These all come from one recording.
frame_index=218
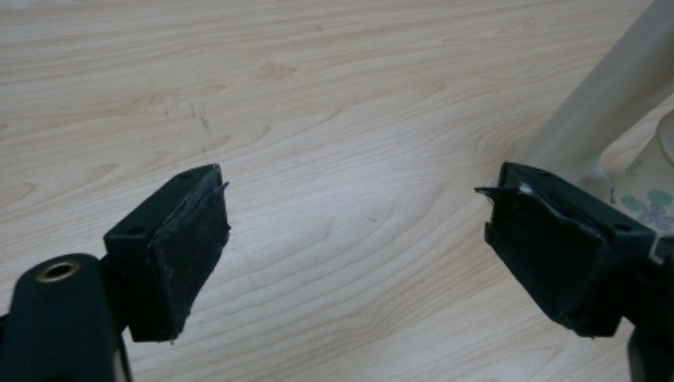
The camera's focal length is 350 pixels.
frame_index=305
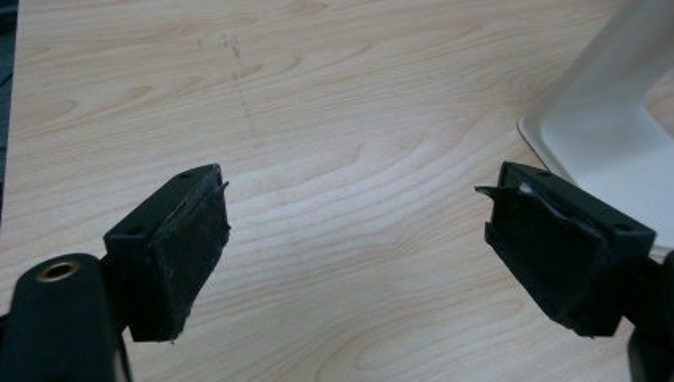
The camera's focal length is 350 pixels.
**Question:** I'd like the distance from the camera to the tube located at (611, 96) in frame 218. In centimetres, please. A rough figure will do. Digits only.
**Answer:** 18

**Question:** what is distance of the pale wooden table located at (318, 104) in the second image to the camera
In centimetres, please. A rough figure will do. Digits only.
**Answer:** 26

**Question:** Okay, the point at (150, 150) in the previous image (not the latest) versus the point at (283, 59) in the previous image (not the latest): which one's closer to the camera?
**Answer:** point at (150, 150) in the previous image (not the latest)

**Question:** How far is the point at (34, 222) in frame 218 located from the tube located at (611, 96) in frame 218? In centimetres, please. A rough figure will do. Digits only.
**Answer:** 35

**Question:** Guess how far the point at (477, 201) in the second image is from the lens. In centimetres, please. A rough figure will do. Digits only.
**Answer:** 23

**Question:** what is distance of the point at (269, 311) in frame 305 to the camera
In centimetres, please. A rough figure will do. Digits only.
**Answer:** 19

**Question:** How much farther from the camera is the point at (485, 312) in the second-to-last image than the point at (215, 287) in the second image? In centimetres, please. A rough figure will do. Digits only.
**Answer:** 3

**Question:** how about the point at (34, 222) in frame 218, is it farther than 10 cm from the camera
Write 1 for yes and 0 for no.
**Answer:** 1

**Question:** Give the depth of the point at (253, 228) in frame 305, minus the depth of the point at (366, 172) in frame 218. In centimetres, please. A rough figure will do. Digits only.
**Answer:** -6

